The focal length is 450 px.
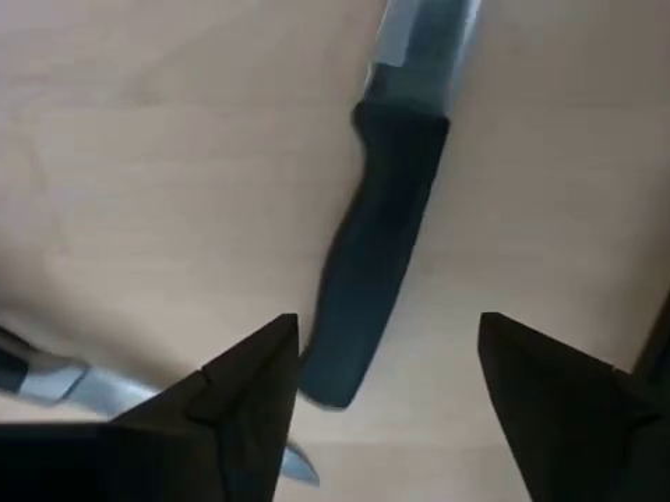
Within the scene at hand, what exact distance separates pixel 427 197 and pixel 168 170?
0.251 feet

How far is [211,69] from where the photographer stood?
0.117m

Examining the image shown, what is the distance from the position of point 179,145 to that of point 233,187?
0.062 ft

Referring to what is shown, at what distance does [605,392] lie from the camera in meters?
0.064

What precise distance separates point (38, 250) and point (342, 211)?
0.338ft

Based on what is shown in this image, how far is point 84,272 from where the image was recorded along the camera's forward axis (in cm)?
15.5

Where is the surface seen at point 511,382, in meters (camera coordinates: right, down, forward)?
(0.035, 0.026, 0.087)

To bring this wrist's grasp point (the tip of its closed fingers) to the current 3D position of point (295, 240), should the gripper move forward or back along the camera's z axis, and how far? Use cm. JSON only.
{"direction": "forward", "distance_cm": 3.5}

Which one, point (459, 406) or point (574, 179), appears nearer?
point (574, 179)

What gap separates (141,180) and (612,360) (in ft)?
0.571

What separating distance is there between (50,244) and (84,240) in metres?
0.012

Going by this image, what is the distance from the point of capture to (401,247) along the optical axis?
0.437ft

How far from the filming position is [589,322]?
0.507ft

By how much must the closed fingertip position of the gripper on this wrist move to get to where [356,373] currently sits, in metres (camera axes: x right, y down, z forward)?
(-0.005, 0.024, 0.047)

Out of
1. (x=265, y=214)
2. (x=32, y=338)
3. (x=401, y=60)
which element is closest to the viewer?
(x=401, y=60)

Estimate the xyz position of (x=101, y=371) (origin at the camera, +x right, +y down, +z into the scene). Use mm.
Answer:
(-83, 43, 161)

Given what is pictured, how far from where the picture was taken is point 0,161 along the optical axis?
5.29 inches

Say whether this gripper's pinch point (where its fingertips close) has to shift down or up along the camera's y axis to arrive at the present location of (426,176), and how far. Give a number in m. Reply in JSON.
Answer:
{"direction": "up", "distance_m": 0.039}

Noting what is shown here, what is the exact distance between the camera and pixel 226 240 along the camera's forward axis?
0.476 feet

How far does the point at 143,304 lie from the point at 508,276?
12.7cm

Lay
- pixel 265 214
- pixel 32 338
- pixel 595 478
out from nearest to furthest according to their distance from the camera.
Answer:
pixel 595 478 → pixel 265 214 → pixel 32 338

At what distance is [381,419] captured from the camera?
0.188m

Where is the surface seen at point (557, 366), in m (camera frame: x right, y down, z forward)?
(0.037, 0.019, 0.074)

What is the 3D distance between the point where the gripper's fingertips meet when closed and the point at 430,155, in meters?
0.048

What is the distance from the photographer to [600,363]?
7.5cm

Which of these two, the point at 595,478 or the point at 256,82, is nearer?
the point at 595,478

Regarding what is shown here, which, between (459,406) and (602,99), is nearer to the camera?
(602,99)
